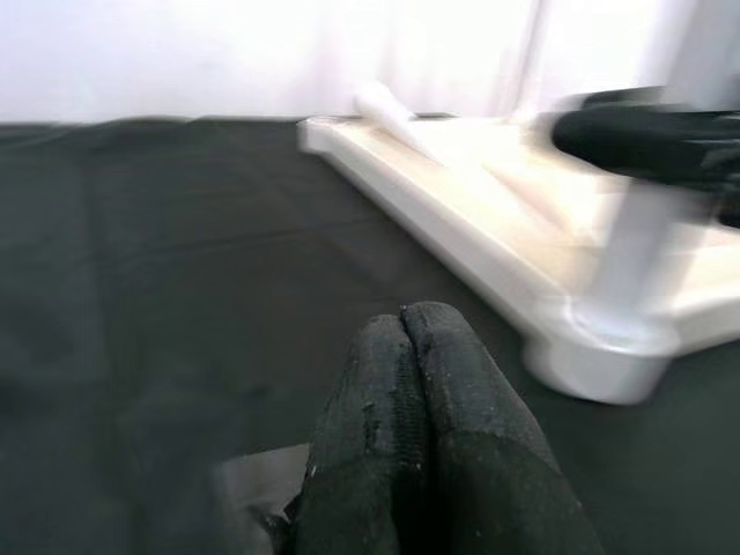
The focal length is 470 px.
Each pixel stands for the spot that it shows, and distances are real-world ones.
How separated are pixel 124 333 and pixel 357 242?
0.18 meters

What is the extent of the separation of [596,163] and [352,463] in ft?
0.54

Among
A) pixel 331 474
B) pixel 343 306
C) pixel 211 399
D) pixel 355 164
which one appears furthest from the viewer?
pixel 355 164

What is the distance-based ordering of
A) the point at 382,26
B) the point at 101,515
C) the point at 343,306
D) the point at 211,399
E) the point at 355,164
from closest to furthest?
the point at 101,515, the point at 211,399, the point at 343,306, the point at 355,164, the point at 382,26

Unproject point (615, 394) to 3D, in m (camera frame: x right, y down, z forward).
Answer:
(0.126, 0.061, 0.243)

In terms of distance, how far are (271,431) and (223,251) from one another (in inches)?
7.05

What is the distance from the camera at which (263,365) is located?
0.25 m

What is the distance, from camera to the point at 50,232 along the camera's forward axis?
14.19 inches

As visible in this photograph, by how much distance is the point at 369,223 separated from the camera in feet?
1.36

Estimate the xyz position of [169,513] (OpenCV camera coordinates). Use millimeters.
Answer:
(-78, 91, 180)

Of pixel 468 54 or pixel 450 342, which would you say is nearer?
pixel 450 342

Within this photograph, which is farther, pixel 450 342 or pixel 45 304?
pixel 45 304

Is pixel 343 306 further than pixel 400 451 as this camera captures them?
Yes

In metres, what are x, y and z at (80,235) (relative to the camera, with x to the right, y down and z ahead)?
(-0.225, -0.032, 0.362)

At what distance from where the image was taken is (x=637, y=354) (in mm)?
233

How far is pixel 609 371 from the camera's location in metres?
0.24

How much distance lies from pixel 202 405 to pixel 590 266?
19.9 cm

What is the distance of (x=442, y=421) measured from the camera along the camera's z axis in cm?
6.5

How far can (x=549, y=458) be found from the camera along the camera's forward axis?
61mm

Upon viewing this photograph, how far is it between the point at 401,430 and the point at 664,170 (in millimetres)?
160

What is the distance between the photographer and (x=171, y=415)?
0.22m

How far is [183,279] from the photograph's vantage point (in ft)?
1.05
